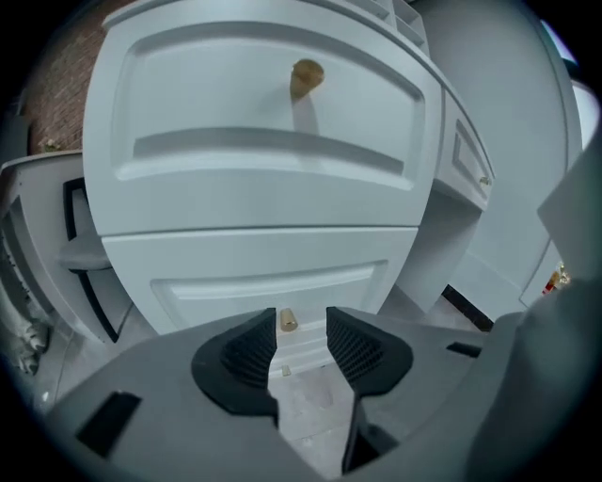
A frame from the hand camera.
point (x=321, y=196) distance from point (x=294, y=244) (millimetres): 48
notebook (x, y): Not in the image.
